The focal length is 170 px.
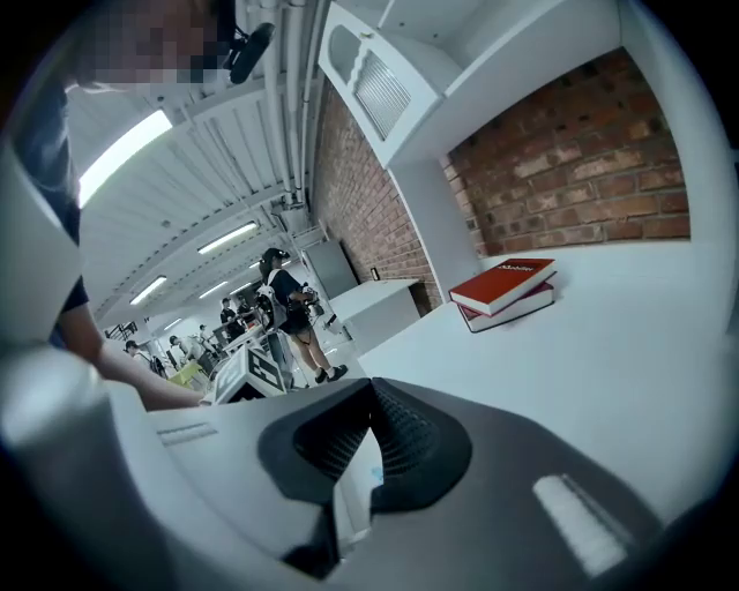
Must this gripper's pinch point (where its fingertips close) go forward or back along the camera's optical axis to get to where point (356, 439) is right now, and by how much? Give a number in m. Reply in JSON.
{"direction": "back", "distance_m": 0.020}

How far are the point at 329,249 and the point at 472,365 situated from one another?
2121 millimetres

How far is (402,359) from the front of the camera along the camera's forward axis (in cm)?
40.8

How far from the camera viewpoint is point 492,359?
270 mm

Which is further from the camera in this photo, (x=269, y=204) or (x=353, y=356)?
(x=269, y=204)

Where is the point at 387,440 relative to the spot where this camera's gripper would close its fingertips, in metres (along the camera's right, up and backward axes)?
(0.016, -0.031, 0.024)

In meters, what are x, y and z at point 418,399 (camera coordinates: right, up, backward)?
(0.024, -0.054, -0.078)

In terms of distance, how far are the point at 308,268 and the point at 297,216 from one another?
4.916 ft

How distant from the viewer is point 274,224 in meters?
3.101

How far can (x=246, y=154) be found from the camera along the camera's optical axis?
1425 mm

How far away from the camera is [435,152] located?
1.429 ft

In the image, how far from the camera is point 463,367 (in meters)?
0.294

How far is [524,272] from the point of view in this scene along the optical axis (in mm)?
326

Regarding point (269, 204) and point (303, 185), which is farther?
point (269, 204)

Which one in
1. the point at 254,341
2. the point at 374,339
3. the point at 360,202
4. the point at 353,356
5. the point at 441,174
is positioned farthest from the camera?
the point at 254,341

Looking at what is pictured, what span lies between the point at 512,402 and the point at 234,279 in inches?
163.74

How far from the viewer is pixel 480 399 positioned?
8.46 inches

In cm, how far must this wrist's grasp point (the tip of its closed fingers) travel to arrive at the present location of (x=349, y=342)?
216.5

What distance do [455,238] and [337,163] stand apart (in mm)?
1307

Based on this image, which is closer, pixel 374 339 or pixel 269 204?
pixel 374 339

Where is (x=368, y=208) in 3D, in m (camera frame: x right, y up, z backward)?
(-0.015, 0.631, -1.230)

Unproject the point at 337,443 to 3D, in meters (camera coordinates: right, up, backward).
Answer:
(-0.017, -0.077, -0.073)

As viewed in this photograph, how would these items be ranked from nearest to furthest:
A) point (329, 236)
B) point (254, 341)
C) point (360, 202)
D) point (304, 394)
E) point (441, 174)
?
point (304, 394)
point (441, 174)
point (360, 202)
point (254, 341)
point (329, 236)

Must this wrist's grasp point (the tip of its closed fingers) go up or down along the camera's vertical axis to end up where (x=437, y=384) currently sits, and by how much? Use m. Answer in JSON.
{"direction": "down", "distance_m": 0.117}

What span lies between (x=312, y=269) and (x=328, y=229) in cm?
77.6

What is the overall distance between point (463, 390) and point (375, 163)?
3.743 feet

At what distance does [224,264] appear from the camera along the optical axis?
2950 millimetres
